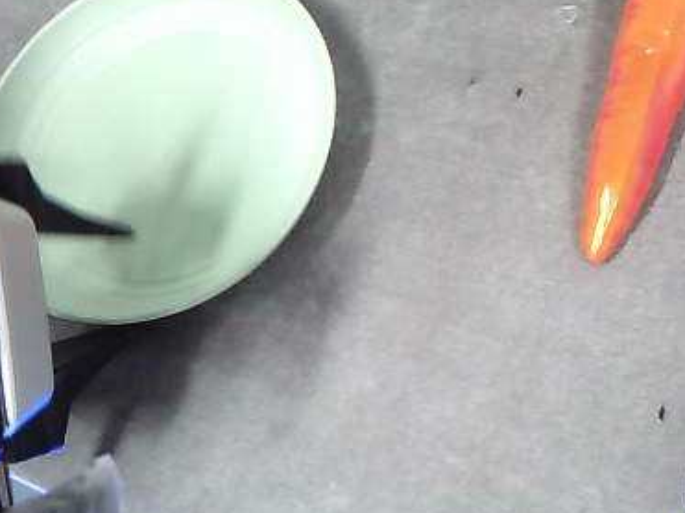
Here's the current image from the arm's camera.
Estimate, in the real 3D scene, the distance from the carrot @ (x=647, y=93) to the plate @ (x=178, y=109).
9.4 inches
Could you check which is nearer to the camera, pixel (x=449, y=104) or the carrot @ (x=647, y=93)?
The carrot @ (x=647, y=93)
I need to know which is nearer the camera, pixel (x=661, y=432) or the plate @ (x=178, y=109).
Pixel (x=661, y=432)
